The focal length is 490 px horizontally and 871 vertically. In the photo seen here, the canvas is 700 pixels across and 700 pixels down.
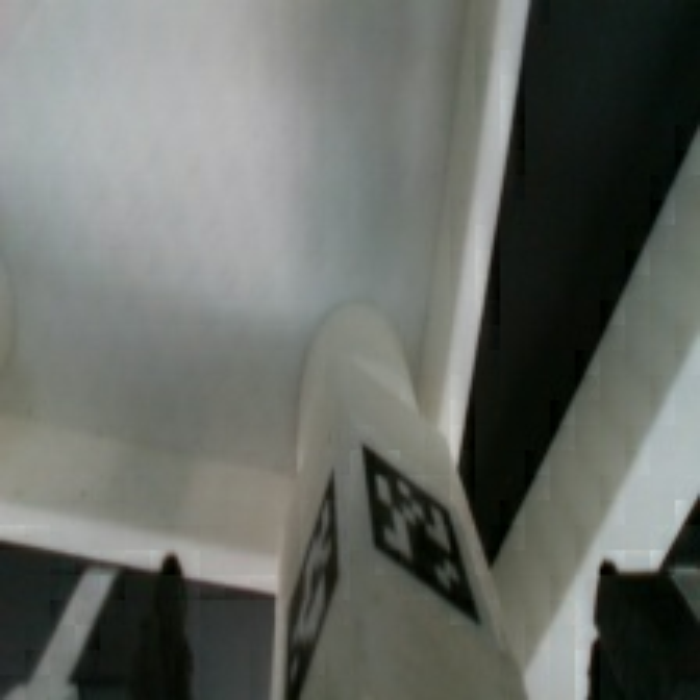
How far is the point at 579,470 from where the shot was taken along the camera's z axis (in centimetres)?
15.3

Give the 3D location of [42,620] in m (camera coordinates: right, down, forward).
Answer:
(-0.105, 0.052, 0.165)

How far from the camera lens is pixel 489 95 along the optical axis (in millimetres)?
114

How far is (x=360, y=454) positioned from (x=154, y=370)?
0.275 feet

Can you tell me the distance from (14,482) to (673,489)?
0.602 feet

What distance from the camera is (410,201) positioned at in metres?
0.145

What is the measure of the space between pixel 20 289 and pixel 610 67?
174 mm

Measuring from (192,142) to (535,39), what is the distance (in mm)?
98

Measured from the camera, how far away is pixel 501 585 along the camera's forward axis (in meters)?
0.170

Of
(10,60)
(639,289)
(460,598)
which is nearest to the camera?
(460,598)

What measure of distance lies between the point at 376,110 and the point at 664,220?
0.293 feet

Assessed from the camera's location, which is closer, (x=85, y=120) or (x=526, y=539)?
(x=85, y=120)

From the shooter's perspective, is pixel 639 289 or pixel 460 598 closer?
pixel 460 598

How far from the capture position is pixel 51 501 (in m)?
0.134

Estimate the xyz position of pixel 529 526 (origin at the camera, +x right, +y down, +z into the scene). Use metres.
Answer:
(0.058, 0.034, 0.165)

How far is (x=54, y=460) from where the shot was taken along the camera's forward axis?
14.4 cm

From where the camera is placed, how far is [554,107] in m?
0.144

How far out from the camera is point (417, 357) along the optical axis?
155 mm

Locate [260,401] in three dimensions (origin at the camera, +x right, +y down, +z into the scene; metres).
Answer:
(-0.029, 0.010, 0.154)

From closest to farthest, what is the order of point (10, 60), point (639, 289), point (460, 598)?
point (460, 598)
point (10, 60)
point (639, 289)

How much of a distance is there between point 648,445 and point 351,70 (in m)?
0.100

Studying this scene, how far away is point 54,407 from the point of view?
5.91 inches
